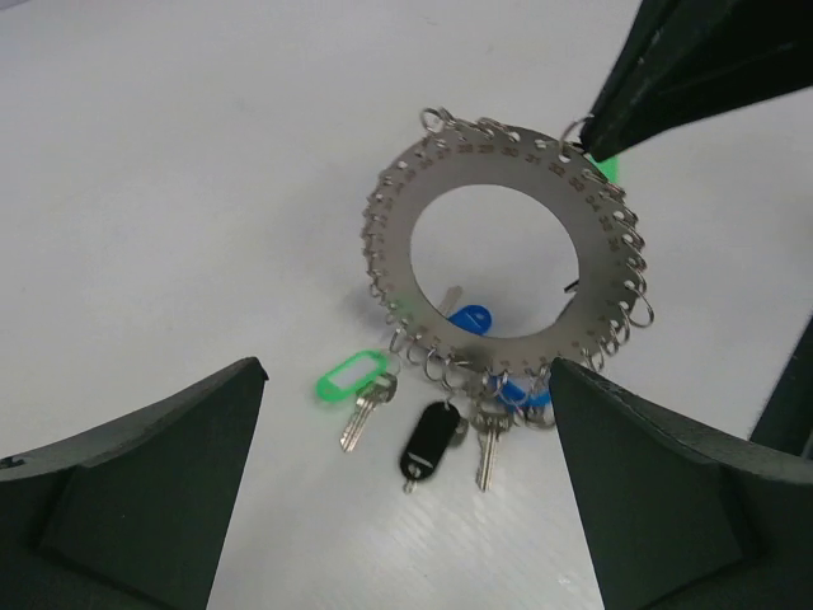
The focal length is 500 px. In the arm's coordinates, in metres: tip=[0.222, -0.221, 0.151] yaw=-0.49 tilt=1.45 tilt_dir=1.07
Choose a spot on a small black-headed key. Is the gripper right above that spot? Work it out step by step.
Small black-headed key: pixel (436, 428)
Spot straight below the gripper: (392, 481)
Error right in the picture ≈ 0.023 m
Error up in the picture ≈ 0.028 m
Picture right, in the arm's axes = (cos(yaw), sin(yaw)) = (cos(-0.49), sin(-0.49)) = (0.882, -0.471)
Picture up, in the arm's axes = (-sin(yaw), cos(yaw)) = (0.471, 0.882)
Move = error right * picture right + error up * picture up = 0.023 * (0.882, -0.471) + 0.028 * (0.471, 0.882) = (0.033, 0.014) m
New position = tip + move = (0.222, -0.221) + (0.033, 0.014) = (0.255, -0.207) m
Distance to move = sqrt(0.033^2 + 0.014^2) = 0.036 m
Lined up (within 0.02 m)? 0.036 >= 0.02, so no
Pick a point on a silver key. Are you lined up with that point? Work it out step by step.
Silver key: pixel (379, 393)
Spot straight below the gripper: (392, 481)
Error right in the picture ≈ -0.008 m
Error up in the picture ≈ 0.050 m
Picture right, in the arm's axes = (cos(yaw), sin(yaw)) = (cos(-0.49), sin(-0.49)) = (0.882, -0.471)
Picture up, in the arm's axes = (-sin(yaw), cos(yaw)) = (0.471, 0.882)
Move = error right * picture right + error up * picture up = -0.008 * (0.882, -0.471) + 0.050 * (0.471, 0.882) = (0.016, 0.048) m
New position = tip + move = (0.222, -0.221) + (0.016, 0.048) = (0.238, -0.173) m
Distance to move = sqrt(0.016^2 + 0.048^2) = 0.051 m
Lined up (within 0.02 m)? 0.051 >= 0.02, so no
